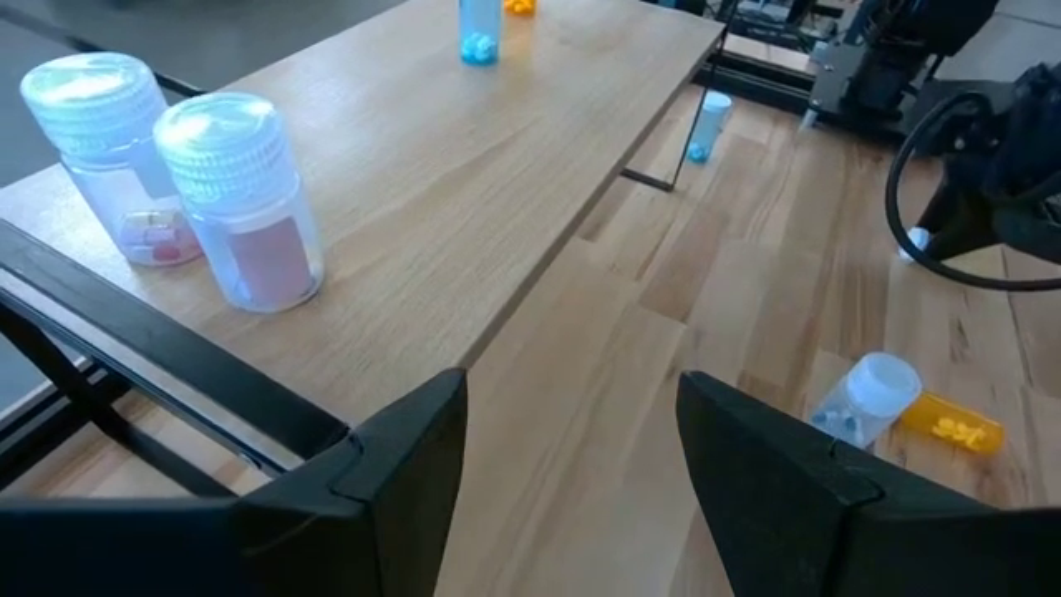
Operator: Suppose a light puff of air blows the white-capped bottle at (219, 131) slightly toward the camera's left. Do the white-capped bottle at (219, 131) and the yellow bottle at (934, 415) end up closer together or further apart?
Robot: further apart
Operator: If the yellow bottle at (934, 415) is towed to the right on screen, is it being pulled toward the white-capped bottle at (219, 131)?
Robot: no
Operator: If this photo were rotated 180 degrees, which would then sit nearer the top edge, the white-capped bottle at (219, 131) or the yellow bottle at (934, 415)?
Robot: the yellow bottle
